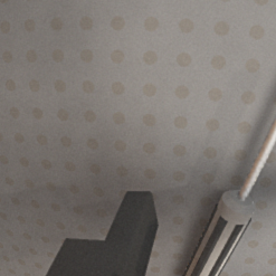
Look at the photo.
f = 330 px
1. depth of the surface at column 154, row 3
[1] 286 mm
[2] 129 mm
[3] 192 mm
[2] 129 mm
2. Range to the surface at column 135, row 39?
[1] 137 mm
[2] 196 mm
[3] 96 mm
[1] 137 mm
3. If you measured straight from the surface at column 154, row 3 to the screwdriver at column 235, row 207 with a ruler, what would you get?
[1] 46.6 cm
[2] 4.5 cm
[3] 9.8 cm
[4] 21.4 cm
[3] 9.8 cm
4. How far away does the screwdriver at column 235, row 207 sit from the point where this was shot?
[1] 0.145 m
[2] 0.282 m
[1] 0.145 m
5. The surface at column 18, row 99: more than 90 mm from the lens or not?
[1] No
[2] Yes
[2] Yes
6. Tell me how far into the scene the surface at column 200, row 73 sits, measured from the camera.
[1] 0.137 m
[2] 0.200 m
[1] 0.137 m
